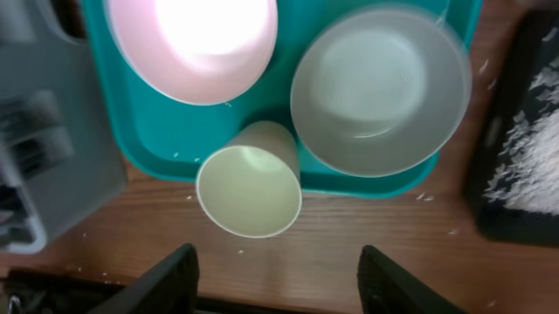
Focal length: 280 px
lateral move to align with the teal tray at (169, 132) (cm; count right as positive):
-11
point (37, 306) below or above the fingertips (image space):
below
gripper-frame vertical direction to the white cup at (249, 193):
down
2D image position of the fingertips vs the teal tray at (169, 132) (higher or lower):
lower
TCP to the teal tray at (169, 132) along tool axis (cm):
20
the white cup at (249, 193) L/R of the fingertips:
left
